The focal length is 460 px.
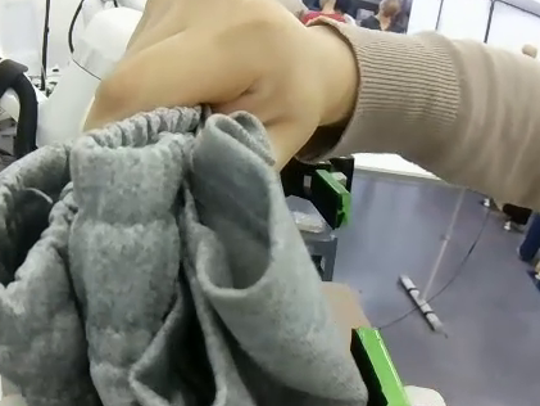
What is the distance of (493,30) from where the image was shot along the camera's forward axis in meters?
4.575

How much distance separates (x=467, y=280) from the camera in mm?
2808

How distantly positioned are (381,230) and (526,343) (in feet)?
4.389

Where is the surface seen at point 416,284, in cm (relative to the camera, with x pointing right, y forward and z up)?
(87.4, 266.5, -47.6)

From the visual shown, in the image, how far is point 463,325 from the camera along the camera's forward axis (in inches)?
92.34

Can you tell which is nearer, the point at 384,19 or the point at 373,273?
the point at 373,273

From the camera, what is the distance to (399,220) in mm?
3527

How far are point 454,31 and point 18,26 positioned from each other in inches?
187.86

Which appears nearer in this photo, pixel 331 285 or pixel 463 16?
pixel 331 285

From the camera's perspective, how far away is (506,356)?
215.2cm

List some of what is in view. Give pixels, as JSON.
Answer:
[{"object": "cloth", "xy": [176, 312]}]

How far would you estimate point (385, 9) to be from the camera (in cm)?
405.6

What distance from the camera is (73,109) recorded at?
0.415 metres

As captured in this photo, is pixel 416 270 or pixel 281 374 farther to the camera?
pixel 416 270

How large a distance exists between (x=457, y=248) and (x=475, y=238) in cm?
35.0

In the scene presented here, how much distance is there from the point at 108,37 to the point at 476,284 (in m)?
2.905

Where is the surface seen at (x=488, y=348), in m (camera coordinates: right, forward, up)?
(1.155, 2.190, -0.746)

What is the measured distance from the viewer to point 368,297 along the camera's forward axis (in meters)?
2.467
